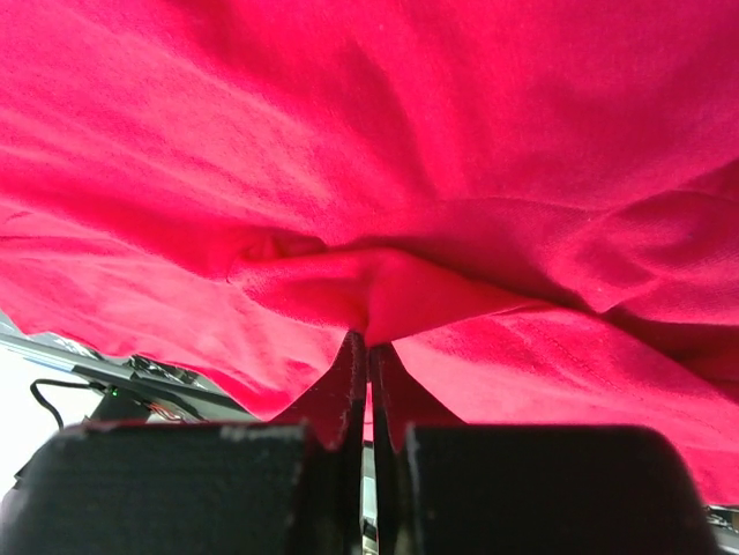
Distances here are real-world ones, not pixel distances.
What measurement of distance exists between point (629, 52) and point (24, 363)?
0.939 meters

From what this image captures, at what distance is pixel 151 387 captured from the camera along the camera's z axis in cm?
54.0

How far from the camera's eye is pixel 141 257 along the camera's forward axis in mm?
227

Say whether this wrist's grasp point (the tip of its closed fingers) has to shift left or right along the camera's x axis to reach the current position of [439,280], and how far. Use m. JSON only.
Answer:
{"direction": "right", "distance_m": 0.022}

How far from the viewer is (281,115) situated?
0.112 meters

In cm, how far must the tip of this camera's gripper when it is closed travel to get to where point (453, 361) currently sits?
4.3

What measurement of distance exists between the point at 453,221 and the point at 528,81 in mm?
43

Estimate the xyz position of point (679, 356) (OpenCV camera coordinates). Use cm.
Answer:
(9.1, 2.2, 13.4)

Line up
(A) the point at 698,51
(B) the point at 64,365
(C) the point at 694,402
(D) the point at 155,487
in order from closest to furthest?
(D) the point at 155,487 → (A) the point at 698,51 → (C) the point at 694,402 → (B) the point at 64,365

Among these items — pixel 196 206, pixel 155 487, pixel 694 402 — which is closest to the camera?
pixel 155 487

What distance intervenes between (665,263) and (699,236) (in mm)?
11

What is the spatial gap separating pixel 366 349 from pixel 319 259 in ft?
0.130

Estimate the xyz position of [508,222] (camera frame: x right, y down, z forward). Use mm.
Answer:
(35, -15, 116)

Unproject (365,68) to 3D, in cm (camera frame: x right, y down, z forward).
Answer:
(-0.2, -4.6, 9.8)

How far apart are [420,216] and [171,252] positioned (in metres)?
0.109

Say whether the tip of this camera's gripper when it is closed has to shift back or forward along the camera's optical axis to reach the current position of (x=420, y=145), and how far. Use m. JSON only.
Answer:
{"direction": "back", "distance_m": 0.041}

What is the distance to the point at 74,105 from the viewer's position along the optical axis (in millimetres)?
144

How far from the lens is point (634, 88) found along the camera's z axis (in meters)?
0.082

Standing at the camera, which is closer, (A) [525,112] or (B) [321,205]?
(A) [525,112]

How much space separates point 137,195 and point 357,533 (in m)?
0.156

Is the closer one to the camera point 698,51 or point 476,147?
point 698,51

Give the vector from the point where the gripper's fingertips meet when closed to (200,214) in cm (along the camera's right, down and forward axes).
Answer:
(-6.4, -4.5, 2.2)

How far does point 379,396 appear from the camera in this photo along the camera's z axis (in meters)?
0.096

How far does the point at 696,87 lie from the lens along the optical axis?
7.8 centimetres

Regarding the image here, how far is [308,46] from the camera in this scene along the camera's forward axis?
97 millimetres

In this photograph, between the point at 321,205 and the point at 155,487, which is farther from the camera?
the point at 321,205

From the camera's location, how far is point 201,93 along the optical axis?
116 millimetres
